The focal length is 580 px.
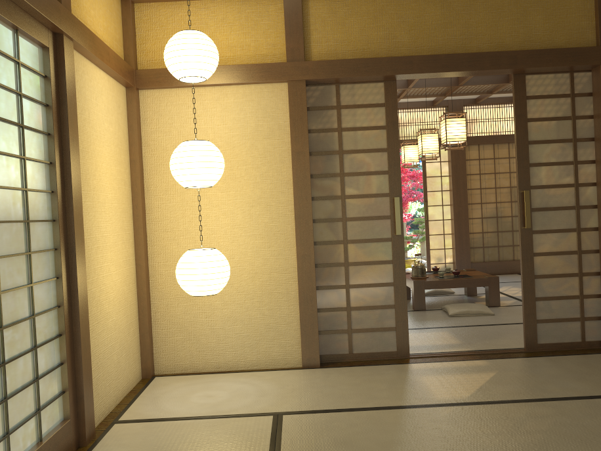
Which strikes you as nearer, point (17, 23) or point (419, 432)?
point (17, 23)

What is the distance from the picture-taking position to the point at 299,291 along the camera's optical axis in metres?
4.51

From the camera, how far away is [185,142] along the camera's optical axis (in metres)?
3.79

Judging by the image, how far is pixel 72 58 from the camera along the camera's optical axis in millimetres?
3231

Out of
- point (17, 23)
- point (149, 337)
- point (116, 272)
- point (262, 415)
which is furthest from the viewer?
point (149, 337)

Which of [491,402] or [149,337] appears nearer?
[491,402]

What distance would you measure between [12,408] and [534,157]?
4.04 meters

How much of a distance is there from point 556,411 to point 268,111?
2859 mm

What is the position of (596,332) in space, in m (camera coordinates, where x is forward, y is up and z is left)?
(4.72, -0.86, -2.39)

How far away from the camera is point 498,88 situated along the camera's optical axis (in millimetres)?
8685

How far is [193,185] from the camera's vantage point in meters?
3.77

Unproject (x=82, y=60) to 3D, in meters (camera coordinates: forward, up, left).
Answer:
(3.54, 1.01, 1.33)

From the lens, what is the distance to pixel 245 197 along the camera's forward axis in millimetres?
4548

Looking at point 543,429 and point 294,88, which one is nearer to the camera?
point 543,429

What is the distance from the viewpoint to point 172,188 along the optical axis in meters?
4.54

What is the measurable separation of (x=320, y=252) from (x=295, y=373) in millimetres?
967

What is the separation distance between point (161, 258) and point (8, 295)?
2.03m

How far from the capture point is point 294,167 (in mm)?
4497

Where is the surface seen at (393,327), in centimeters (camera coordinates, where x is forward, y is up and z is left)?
(470, -83, -75)

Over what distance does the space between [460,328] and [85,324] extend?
371cm

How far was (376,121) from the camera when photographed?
4.67 metres

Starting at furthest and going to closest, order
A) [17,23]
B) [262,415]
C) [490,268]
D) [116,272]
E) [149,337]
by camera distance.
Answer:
1. [490,268]
2. [149,337]
3. [116,272]
4. [262,415]
5. [17,23]

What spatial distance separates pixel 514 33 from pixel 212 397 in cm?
353
